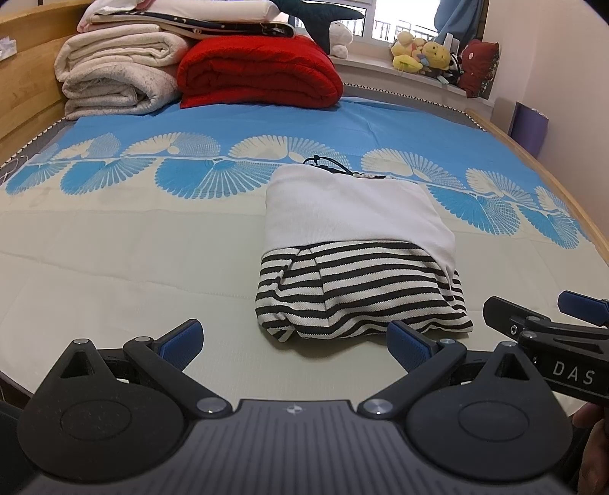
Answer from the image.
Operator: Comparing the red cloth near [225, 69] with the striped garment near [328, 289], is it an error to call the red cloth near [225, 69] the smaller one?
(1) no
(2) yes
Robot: 2
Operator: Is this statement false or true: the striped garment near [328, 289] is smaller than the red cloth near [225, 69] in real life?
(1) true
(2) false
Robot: 1
